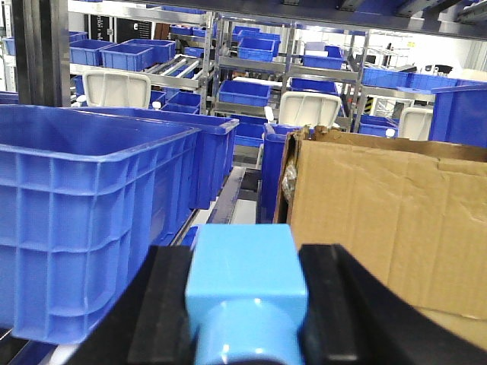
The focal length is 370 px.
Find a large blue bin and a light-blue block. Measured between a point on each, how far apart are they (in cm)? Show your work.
Large blue bin: at (95, 186), depth ≈ 30.2 cm
Light-blue block: at (247, 293), depth ≈ 8.7 cm
Offset in the image plane ≈ 12.1 cm
Depth offset = 30.2 - 8.7 = 21.5 cm
Straight-line distance = √(offset in the image plane² + depth offset²) = √(12.1² + 21.5²) = 24.7 cm
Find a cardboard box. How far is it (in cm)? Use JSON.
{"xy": [403, 201], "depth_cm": 38.2}
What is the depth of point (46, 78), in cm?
78.0
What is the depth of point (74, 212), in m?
0.305
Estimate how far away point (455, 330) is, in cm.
39.2
